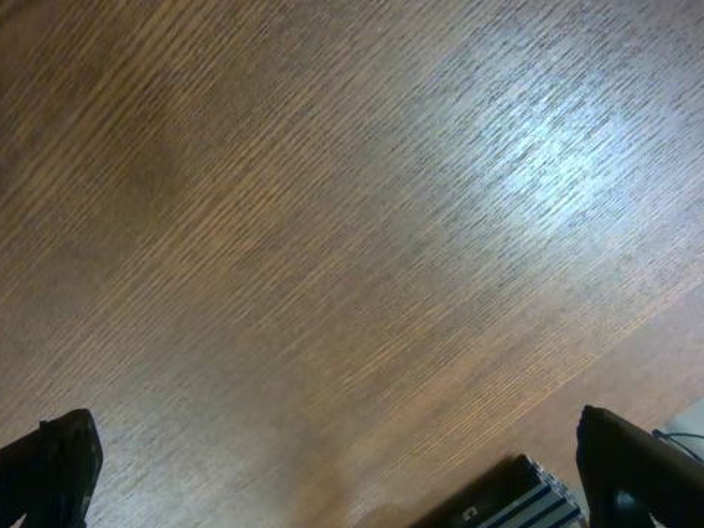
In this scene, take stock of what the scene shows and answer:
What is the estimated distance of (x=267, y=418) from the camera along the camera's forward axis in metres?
0.239

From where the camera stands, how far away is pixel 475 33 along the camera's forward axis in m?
0.170

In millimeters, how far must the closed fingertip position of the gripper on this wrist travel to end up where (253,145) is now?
114

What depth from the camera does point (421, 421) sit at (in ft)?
0.865

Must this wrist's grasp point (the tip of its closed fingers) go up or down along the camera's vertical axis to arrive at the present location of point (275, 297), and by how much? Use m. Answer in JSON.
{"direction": "up", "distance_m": 0.020}

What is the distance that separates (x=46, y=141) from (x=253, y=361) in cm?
12.3

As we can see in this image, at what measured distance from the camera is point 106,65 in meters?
0.149

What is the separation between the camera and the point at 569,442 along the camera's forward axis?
0.993ft

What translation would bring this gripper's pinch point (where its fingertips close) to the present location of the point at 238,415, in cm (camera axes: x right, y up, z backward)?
(-5.2, -4.1, -13.9)

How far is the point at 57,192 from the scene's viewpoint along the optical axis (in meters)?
0.165

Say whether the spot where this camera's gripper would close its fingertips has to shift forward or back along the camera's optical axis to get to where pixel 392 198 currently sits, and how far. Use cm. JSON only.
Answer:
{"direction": "forward", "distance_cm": 9.9}

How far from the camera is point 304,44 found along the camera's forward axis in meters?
0.159

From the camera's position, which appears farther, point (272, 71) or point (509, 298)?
point (509, 298)

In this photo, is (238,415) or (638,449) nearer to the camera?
(638,449)

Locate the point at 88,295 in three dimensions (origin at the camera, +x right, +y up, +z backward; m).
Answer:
(-0.107, -0.013, -0.186)

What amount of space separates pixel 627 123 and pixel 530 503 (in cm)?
22.1

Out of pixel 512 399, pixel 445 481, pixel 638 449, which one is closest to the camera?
pixel 638 449

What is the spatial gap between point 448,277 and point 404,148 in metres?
0.066

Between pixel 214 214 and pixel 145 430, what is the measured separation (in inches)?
4.72

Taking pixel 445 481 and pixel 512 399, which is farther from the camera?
pixel 445 481

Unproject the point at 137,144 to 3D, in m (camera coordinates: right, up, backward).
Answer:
(-0.076, 0.042, -0.163)

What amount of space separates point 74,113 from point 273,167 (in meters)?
0.069

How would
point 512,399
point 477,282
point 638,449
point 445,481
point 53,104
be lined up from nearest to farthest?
point 638,449 → point 53,104 → point 477,282 → point 512,399 → point 445,481

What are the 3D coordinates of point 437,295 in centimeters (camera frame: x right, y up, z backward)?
(3.9, -1.5, -22.3)

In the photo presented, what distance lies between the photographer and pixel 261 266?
7.74 inches

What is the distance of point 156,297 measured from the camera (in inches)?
7.60

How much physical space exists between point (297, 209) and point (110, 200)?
69 millimetres
